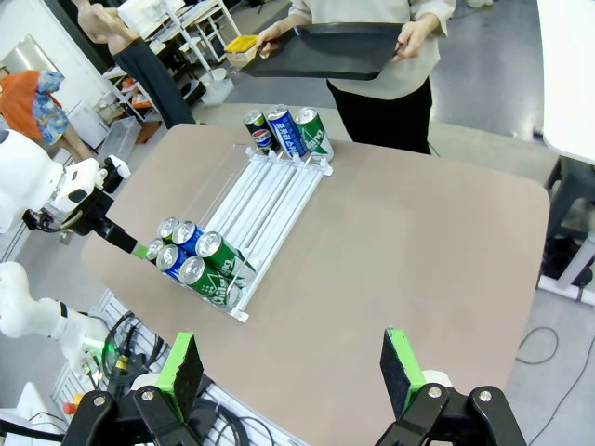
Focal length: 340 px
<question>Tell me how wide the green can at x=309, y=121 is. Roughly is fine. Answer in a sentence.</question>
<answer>In reality, the green can at x=309, y=121 is 50 mm wide.</answer>
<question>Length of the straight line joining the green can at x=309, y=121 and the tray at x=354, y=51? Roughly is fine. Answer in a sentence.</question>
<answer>The segment joining the green can at x=309, y=121 and the tray at x=354, y=51 has a length of 194 mm.</answer>
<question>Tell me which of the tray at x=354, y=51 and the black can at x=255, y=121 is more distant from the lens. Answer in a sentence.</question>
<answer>Measured from the camera, the farther of the tray at x=354, y=51 and the black can at x=255, y=121 is the black can.</answer>
